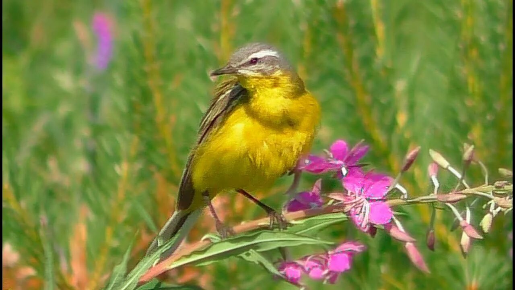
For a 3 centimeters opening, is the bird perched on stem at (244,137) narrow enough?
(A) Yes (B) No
(B)
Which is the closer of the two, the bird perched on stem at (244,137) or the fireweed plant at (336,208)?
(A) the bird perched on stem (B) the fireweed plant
(B)
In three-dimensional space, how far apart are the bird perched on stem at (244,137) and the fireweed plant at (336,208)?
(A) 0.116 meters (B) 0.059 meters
(A)
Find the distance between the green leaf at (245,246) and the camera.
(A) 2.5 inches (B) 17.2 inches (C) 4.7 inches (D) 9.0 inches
(B)
